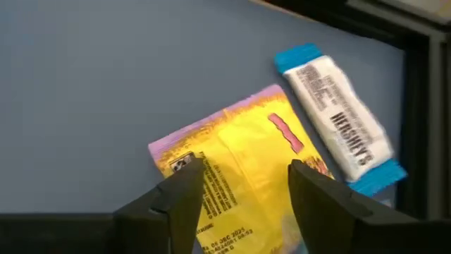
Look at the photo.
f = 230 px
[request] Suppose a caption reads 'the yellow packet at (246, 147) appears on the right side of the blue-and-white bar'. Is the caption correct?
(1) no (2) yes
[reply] (1) no
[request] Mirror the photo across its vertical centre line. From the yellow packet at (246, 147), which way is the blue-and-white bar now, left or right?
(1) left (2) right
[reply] (1) left
